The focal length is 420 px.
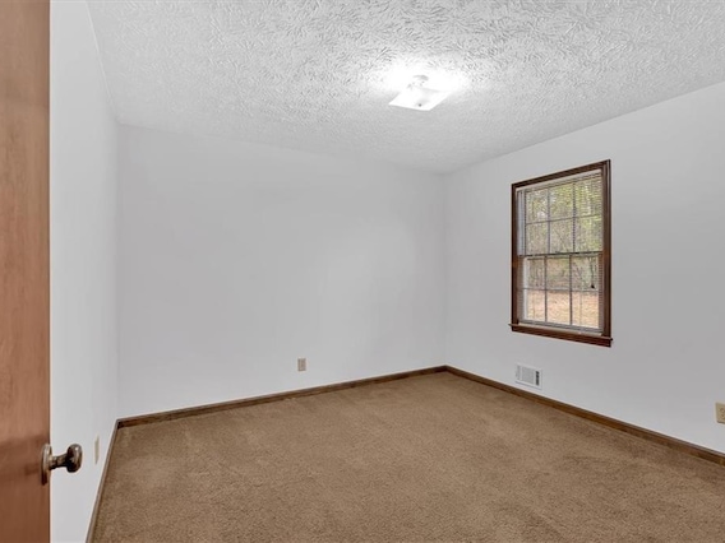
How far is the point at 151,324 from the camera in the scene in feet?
11.3

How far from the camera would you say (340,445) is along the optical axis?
299 centimetres

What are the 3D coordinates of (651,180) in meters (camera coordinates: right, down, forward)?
(2.13, -0.67, 3.09)

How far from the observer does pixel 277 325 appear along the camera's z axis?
13.1 ft

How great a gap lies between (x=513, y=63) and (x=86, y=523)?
3.17 meters

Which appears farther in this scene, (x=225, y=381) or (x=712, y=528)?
(x=225, y=381)

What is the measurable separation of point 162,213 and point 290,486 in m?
2.39

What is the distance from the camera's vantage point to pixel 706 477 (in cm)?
252

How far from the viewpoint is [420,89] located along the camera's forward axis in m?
2.60

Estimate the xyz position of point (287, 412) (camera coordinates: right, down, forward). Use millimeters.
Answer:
(-653, 1233, 3654)

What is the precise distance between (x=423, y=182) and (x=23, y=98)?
15.1 feet

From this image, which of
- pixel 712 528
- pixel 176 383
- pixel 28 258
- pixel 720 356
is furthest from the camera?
pixel 176 383

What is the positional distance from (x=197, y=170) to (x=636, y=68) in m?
3.30

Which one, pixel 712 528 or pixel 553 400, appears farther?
pixel 553 400

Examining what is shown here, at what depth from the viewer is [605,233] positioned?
11.0 feet

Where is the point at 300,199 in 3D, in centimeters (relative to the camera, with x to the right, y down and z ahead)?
(-62, -72, 415)

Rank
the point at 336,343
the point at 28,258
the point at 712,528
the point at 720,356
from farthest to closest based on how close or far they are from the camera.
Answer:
the point at 336,343 → the point at 720,356 → the point at 712,528 → the point at 28,258

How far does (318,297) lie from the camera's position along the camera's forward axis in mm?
4241

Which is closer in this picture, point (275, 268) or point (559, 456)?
point (559, 456)

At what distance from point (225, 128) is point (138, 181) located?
0.83m

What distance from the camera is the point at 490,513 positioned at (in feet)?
7.08

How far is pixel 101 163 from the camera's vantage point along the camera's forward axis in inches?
95.2

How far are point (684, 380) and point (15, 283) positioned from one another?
3642 mm
